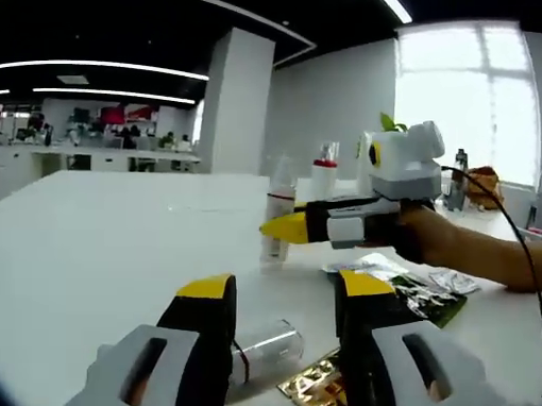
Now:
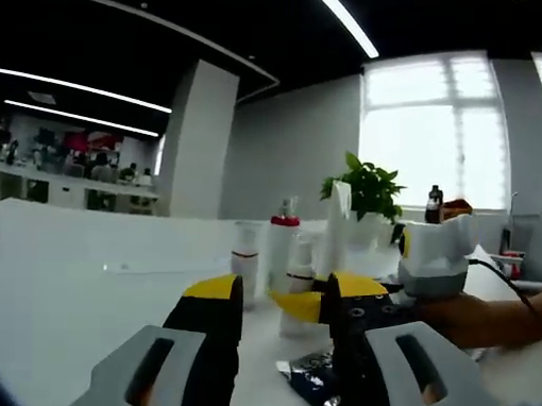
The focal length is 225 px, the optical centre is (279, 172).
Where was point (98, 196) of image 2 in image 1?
[138, 164]
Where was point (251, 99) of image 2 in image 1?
[288, 63]
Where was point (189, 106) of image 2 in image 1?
[226, 73]
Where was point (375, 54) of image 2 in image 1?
[408, 20]
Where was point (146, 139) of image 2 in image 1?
[183, 107]
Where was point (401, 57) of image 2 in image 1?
[434, 23]
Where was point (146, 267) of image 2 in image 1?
[205, 208]
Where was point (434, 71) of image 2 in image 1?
[467, 39]
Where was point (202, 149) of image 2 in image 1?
[241, 112]
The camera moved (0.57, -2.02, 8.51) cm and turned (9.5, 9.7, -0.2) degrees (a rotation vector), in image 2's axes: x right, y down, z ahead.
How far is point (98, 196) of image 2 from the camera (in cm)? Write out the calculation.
In image 1: (138, 164)
Lens distortion: too large to triangulate
Depth by eye: about 263.1 cm
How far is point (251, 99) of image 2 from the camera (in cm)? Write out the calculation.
In image 1: (288, 63)
Lens distortion: too large to triangulate
Depth by eye: about 384.1 cm
